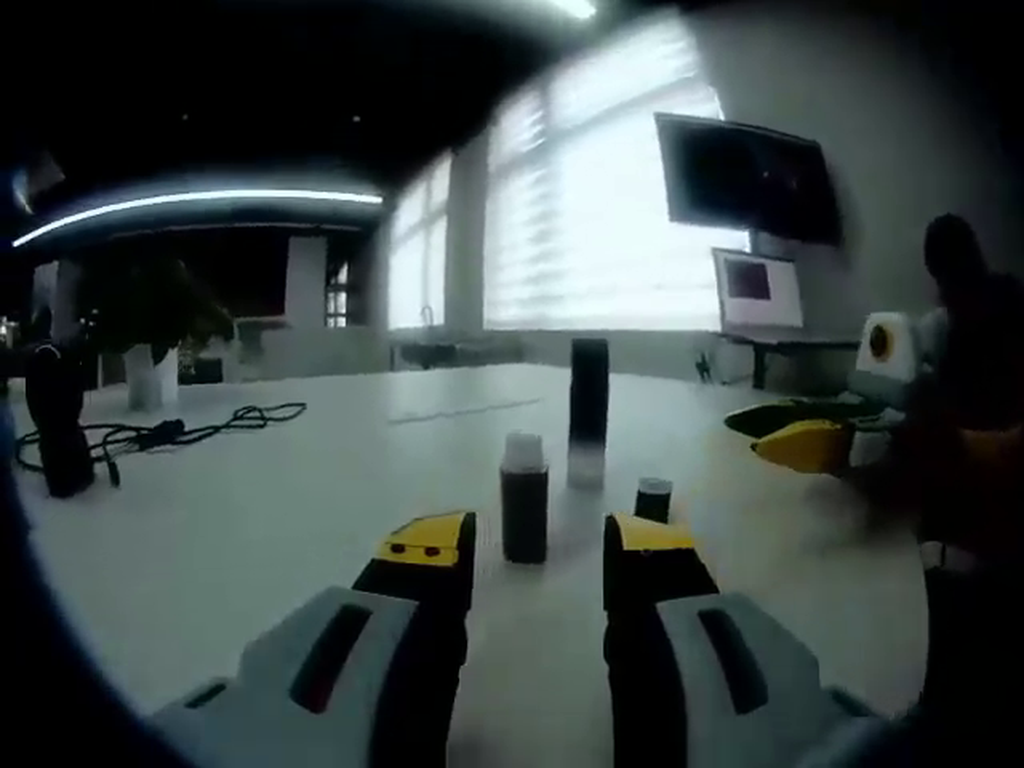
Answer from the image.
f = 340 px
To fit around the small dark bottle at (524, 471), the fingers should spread 2 centimeters.
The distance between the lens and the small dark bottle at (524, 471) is 16 centimeters.
